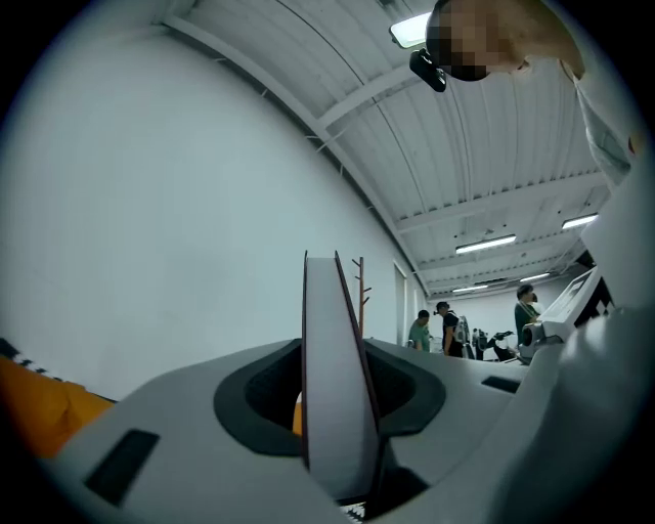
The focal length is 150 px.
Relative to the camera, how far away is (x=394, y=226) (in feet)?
7.819

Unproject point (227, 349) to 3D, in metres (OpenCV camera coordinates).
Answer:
(-0.416, 0.370, 0.543)

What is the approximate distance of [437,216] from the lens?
2052 mm

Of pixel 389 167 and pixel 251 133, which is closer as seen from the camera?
pixel 251 133

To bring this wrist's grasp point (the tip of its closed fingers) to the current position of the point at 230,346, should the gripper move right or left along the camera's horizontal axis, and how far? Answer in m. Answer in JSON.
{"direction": "left", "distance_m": 0.416}

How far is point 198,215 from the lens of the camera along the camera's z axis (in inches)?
22.00

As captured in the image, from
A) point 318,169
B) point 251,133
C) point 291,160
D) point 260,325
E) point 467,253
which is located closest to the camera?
point 260,325

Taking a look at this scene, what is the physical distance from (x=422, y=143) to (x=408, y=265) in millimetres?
3090

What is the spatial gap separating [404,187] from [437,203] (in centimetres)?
64.0

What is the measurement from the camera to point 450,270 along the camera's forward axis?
3790 mm

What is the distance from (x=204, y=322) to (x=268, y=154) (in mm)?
1112

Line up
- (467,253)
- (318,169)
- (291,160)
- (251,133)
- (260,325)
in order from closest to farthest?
(260,325)
(251,133)
(291,160)
(318,169)
(467,253)

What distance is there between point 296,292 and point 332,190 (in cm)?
111.0

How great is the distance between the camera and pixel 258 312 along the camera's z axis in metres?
0.699

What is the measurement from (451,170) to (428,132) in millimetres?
626

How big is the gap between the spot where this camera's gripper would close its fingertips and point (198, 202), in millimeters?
815

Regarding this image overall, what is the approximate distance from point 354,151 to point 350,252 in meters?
1.200

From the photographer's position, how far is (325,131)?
1244 millimetres

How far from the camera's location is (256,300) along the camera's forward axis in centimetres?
70.4

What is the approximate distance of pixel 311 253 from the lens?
3.534ft

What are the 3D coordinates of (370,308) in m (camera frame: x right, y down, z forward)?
(0.490, 0.495, 1.591)

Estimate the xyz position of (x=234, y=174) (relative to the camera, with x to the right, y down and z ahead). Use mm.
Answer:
(-508, -497, 725)

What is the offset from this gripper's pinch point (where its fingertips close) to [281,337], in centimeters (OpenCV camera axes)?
(-24.0, 34.4, 65.1)

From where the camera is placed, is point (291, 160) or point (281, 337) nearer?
point (281, 337)

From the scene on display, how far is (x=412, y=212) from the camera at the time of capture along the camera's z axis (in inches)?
89.26

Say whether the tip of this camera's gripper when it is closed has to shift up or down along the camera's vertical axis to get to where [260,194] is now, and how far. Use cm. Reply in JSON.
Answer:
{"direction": "up", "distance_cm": 46.0}

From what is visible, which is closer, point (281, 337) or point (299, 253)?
point (281, 337)
